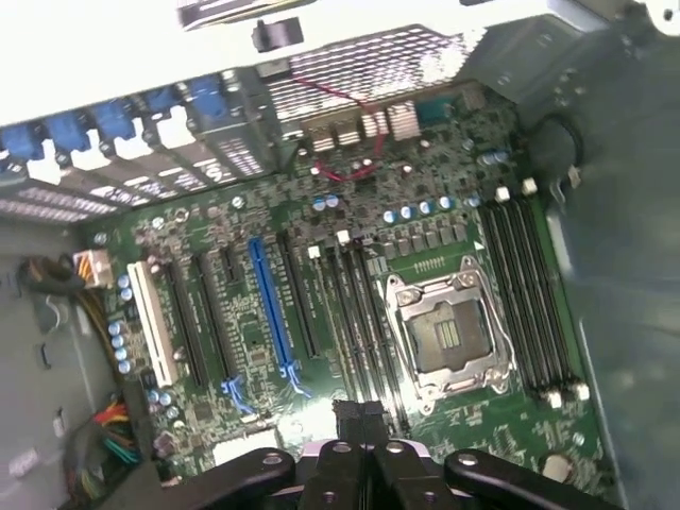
What's the depth to the spot at pixel (568,418)? No need to be exact.
31 cm.
Tell me which of the spot at pixel (199,139) and the spot at pixel (341,201) is more distant from the lens.
The spot at pixel (341,201).
Next: depth of the spot at pixel (437,274) minus depth of the spot at pixel (220,167). No need to be exact.
5 cm.
How far off is the spot at pixel (457,434) from the spot at pixel (220,167)? No need to be exact.
25 cm.
From where this photo was taken, how far away is the spot at pixel (457,434)? No need to be exact.
31 cm.
How far does the camera sit from the spot at pixel (438,376)? No need to be exact.
30 cm.
Estimate the real-world distance between the spot at pixel (341,201) and the spot at pixel (199,139). No need to be exact.
13 cm.
dist the spot at pixel (568,418) to the spot at pixel (438,376)? No need to be exact.
11 cm.
